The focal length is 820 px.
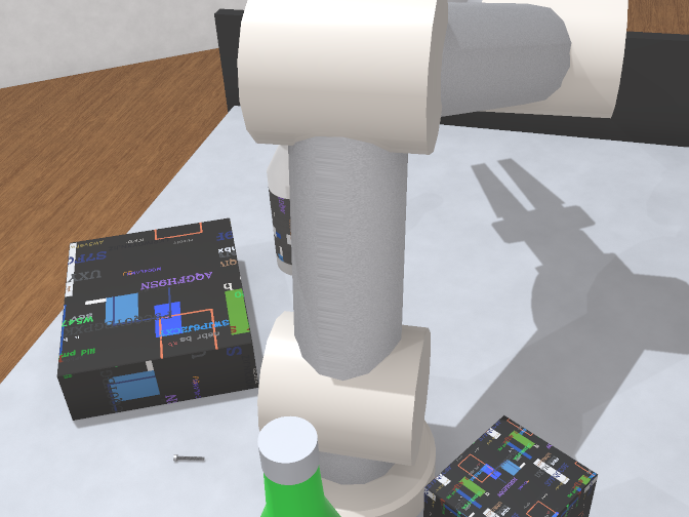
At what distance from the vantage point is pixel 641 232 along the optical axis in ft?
3.026

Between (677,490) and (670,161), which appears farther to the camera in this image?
(670,161)

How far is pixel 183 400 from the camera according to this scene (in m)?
0.745

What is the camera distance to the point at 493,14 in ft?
1.891

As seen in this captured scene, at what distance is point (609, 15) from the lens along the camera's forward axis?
0.635 metres

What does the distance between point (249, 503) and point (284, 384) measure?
14.0 centimetres

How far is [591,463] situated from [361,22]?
0.415 meters

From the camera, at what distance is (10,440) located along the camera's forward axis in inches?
28.21

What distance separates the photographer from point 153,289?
0.785 m

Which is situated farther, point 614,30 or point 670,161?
point 670,161

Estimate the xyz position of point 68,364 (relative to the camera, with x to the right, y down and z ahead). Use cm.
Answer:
(-24.1, 9.3, 70.8)

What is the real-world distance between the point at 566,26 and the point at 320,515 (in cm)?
41.6

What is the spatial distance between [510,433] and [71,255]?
1.645 feet

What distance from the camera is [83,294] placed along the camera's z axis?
784 mm

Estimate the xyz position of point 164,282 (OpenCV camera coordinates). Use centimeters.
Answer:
(-17.5, 2.3, 79.4)

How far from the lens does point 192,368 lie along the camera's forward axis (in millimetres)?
725

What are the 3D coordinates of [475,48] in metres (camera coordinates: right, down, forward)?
(0.085, -0.137, 0.541)

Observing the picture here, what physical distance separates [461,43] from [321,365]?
0.233 m

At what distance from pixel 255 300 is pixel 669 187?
51.0 cm

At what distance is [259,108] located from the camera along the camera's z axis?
1.579 ft
